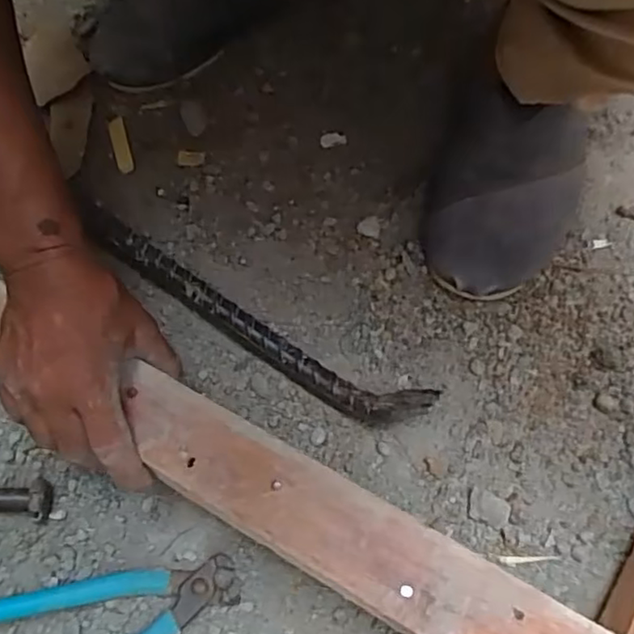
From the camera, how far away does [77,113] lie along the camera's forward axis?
0.58 m

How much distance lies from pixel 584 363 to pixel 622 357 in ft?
0.09

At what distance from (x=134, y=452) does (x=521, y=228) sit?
331 mm

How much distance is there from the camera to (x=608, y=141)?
59.0cm

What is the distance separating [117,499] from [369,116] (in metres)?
0.40

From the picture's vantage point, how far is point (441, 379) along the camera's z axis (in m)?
0.49

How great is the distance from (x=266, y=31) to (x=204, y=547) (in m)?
0.47

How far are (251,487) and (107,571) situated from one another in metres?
0.14

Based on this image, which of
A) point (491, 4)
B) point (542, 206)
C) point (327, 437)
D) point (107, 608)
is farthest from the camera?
point (491, 4)

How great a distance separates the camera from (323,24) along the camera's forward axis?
25.12 inches

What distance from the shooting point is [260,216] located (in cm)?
54.3

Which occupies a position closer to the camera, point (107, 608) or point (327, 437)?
point (107, 608)

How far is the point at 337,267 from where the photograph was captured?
525mm

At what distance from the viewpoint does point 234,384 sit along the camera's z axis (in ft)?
1.56

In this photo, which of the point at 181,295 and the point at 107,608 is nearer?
the point at 107,608

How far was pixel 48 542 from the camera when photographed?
16.51 inches

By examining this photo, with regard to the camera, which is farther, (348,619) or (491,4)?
(491,4)

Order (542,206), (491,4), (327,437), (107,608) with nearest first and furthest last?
(107,608), (327,437), (542,206), (491,4)

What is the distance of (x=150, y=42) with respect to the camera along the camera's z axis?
598 millimetres

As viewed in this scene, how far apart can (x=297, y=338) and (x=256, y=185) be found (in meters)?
0.15

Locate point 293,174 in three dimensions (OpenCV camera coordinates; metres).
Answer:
(-0.024, -0.118, 0.574)

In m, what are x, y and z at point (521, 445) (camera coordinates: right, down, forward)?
(0.146, 0.098, 0.468)

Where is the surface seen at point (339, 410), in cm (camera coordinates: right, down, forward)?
(1.4, 7.3, 46.5)
